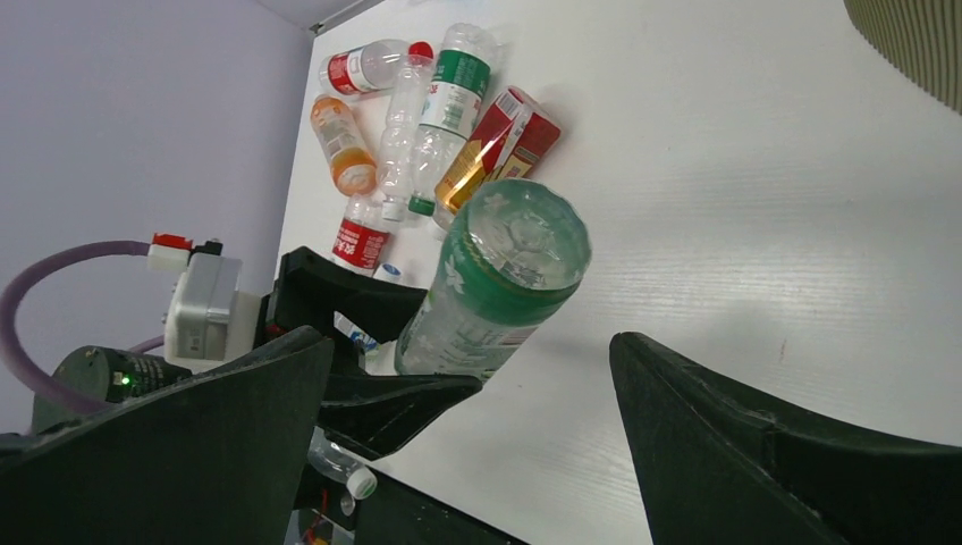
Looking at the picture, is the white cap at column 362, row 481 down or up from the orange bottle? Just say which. down
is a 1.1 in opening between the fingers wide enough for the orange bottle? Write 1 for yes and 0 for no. 0
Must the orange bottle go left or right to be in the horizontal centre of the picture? right
